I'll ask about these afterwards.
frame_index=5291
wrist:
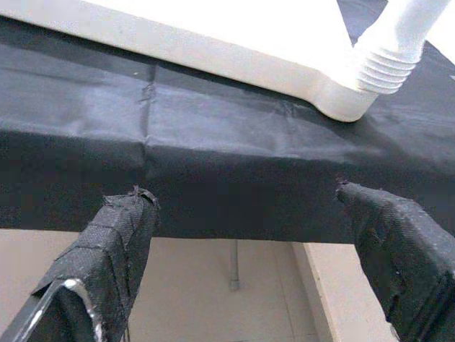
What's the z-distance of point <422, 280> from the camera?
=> From the viewpoint of this photo, point <422, 280> is 6.5 centimetres away.
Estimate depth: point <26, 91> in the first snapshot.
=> The z-distance from the camera to point <26, 91> in the first snapshot is 22.1 centimetres.
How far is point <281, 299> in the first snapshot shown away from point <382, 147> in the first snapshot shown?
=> The 3D distance between point <281, 299> in the first snapshot shown and point <382, 147> in the first snapshot shown comes to 73.6 centimetres.
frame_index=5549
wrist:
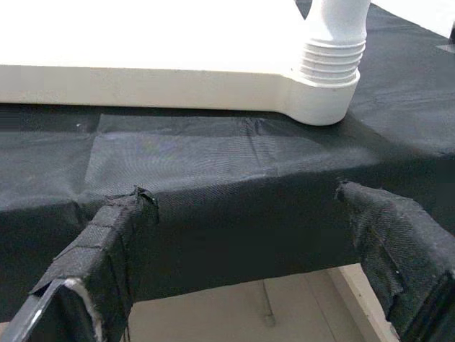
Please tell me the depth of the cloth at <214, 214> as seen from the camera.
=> The depth of the cloth at <214, 214> is 20.3 centimetres.
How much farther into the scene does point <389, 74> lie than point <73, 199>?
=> The distance from the camera to point <389, 74> minus the distance to point <73, 199> comes out to 15.6 centimetres.
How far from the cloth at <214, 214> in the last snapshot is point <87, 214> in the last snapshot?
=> The cloth at <214, 214> in the last snapshot lies at a distance from point <87, 214> in the last snapshot of about 8.3 centimetres.
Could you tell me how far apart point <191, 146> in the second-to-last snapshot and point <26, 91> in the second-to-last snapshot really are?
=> Between point <191, 146> in the second-to-last snapshot and point <26, 91> in the second-to-last snapshot, the distance is 13.2 centimetres.
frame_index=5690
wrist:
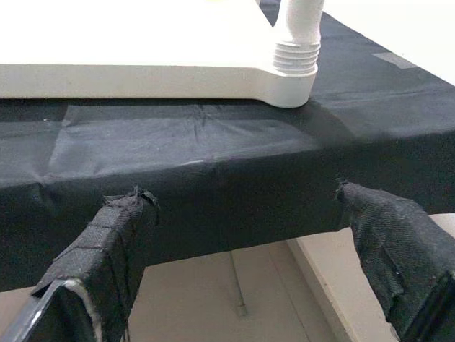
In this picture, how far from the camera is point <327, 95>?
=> Point <327, 95> has a depth from the camera of 31.2 centimetres.
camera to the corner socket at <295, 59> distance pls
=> Looking through the camera, the corner socket at <295, 59> is about 26.1 centimetres away.
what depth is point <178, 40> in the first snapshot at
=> From the lens, point <178, 40> in the first snapshot is about 26.0 centimetres away.
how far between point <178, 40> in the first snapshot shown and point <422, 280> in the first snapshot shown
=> The distance separating point <178, 40> in the first snapshot shown and point <422, 280> in the first snapshot shown is roughly 25.7 centimetres.
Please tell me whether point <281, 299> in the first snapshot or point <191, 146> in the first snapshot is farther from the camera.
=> Of the pair point <281, 299> in the first snapshot and point <191, 146> in the first snapshot, the one farther out is point <281, 299> in the first snapshot.
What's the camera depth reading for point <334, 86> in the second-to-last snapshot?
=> Looking through the camera, point <334, 86> in the second-to-last snapshot is about 22.3 centimetres away.
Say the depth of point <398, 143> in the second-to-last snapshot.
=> In camera coordinates, point <398, 143> in the second-to-last snapshot has a depth of 23.5 centimetres.
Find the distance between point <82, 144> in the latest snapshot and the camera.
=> The distance between the camera and point <82, 144> in the latest snapshot comes out to 24.4 centimetres.
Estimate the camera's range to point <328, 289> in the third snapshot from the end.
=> Relative to the camera, point <328, 289> in the third snapshot from the end sits at a depth of 78.3 centimetres.
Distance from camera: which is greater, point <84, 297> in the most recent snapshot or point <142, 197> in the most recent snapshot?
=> Of point <84, 297> in the most recent snapshot and point <142, 197> in the most recent snapshot, the one sitting further away is point <142, 197> in the most recent snapshot.
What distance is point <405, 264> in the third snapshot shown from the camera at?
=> Relative to the camera, point <405, 264> in the third snapshot shown sits at a depth of 7.0 centimetres.
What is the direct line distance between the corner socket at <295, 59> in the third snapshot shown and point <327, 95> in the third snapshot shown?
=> In the real scene, the corner socket at <295, 59> in the third snapshot shown and point <327, 95> in the third snapshot shown are separated by 7.2 centimetres, point to point.
